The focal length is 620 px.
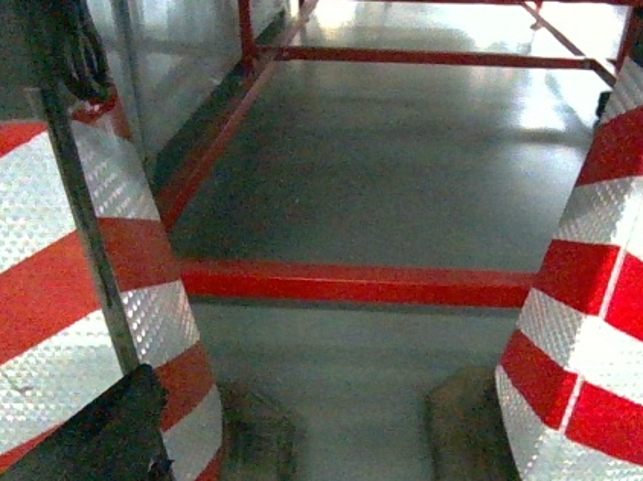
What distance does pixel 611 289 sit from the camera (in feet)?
1.639

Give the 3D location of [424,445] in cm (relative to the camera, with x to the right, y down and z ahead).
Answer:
(13.3, 26.5, 78.0)

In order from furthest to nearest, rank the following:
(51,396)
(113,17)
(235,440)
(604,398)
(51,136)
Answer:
1. (113,17)
2. (235,440)
3. (604,398)
4. (51,396)
5. (51,136)

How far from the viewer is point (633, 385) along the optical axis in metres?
0.530

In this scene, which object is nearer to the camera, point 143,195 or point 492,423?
point 143,195

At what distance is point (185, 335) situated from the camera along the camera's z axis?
1.953ft

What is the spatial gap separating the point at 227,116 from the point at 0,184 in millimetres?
1085

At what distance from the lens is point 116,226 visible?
460 millimetres

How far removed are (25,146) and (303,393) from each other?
0.560m

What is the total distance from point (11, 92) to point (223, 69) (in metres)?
1.553

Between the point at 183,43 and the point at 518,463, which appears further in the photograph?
the point at 183,43

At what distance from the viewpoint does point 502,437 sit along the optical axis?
2.375 feet

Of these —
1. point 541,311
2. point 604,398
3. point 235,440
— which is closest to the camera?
point 604,398

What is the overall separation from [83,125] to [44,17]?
2.74 inches

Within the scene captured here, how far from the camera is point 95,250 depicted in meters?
0.433

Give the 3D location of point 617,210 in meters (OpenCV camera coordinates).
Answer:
(0.244, -0.025, 0.489)

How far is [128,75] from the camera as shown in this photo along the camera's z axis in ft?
4.022

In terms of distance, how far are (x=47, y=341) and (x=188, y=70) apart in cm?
122.2

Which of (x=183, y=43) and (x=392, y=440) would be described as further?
(x=183, y=43)

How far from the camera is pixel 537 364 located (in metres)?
0.617

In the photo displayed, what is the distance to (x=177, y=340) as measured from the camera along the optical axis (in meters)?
0.562

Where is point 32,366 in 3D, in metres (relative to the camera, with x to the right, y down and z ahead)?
(-0.206, 0.091, 0.459)

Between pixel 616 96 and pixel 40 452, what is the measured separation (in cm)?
54.6
